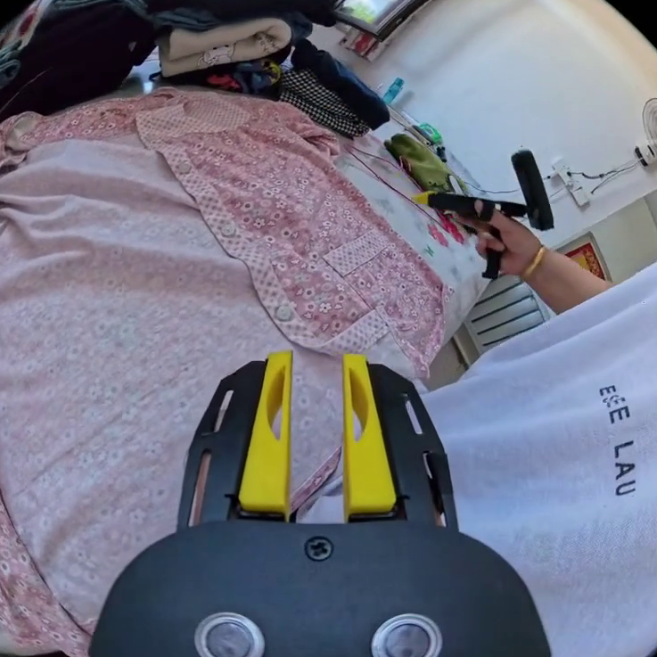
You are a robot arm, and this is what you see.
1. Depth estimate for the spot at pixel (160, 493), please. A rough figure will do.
That's 0.13 m.
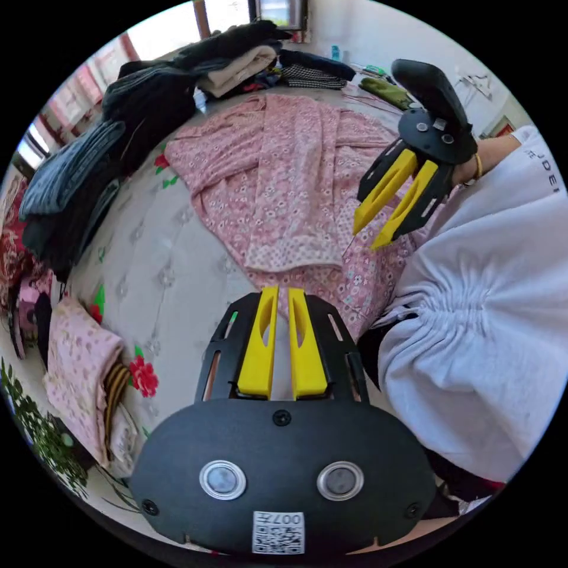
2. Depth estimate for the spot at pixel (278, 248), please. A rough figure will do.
That's 0.24 m.
